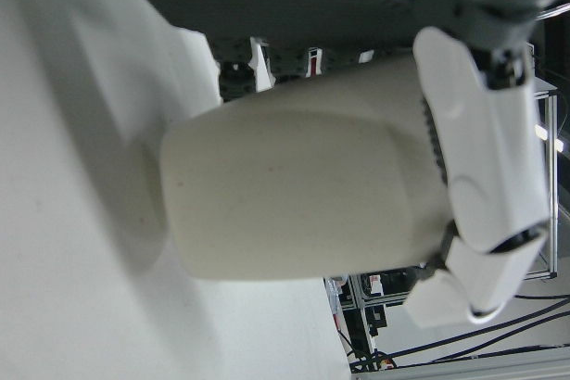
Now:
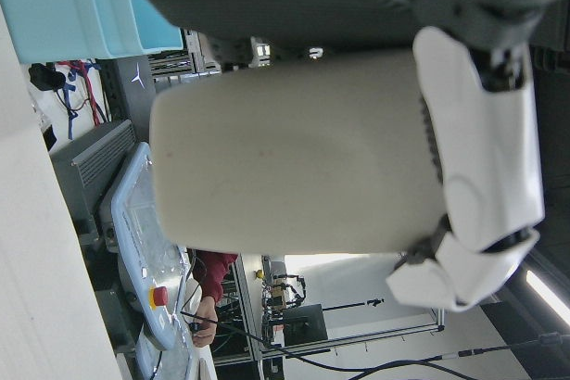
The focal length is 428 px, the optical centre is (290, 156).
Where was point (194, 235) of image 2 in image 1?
moved
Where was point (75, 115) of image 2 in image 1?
hidden
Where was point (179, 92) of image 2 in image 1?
moved
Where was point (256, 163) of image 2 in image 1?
moved
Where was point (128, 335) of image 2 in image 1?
hidden
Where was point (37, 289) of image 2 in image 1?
hidden
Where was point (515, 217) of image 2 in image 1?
on the gripper
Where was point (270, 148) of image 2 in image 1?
moved
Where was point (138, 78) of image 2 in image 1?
hidden
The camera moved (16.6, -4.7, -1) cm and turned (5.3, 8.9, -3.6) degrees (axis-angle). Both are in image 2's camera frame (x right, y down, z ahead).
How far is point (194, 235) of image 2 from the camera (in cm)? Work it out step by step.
Same point in image 1: it moved, so can't triangulate
Depth ≈ 11.8 cm
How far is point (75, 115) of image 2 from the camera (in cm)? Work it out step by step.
Same point in image 1: hidden, so can't triangulate
Depth ≈ 69.0 cm
